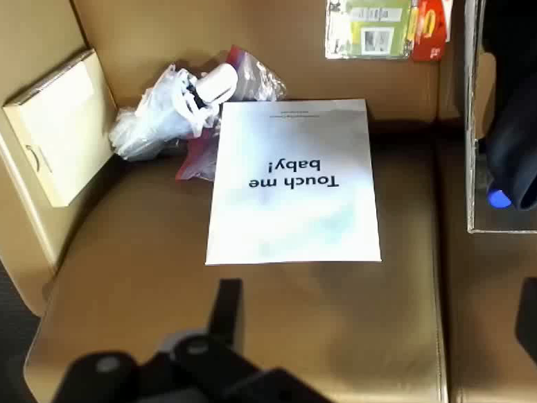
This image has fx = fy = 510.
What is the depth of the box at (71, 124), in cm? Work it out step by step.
Actual size ~ 16.4 cm
Edges: (46, 76), (96, 172)
Size in pixels = sqrt((96 - 46)**2 + (172 - 76)**2) = 108 px
Distance = focal length * actual size / size in pixels = 510 * 16.4 / 108 = 77.4 cm
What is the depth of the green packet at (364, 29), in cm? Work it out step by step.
Actual size ~ 11.4 cm
Edges: (326, 29), (407, 29)
Size in pixels = 407 - 326 = 81 px
Distance = focal length * actual size / size in pixels = 510 * 11.4 / 81 = 71.8 cm
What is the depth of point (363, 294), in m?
0.636
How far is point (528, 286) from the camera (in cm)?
15.6
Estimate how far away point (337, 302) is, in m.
0.632
